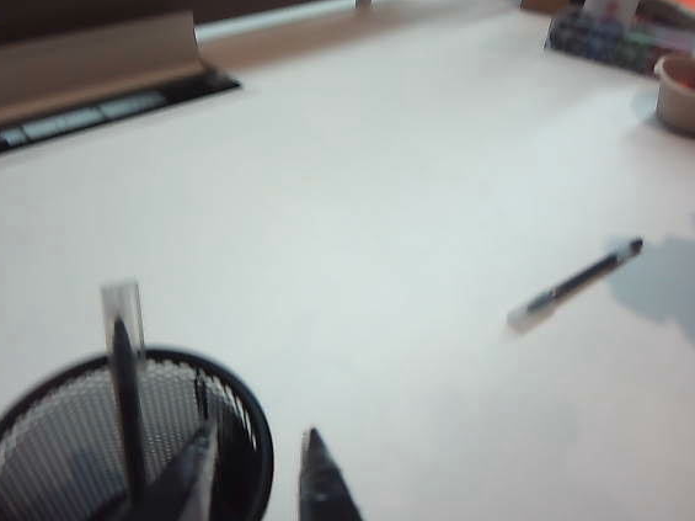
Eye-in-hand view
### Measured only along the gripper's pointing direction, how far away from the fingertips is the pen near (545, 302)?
9.2 inches

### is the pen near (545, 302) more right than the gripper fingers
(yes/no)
yes

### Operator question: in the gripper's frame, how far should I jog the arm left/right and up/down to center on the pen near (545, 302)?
right 6.3 inches, down 5.6 inches

